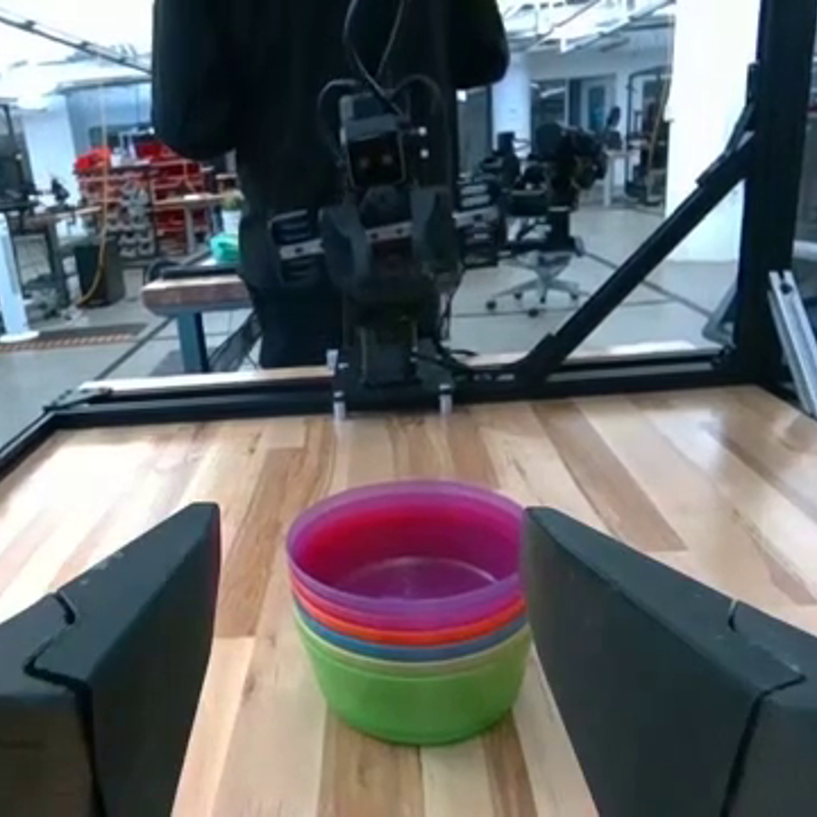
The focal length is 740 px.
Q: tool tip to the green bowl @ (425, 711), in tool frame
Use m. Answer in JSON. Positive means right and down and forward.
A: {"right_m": 0.037, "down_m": 0.174, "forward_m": 0.159}
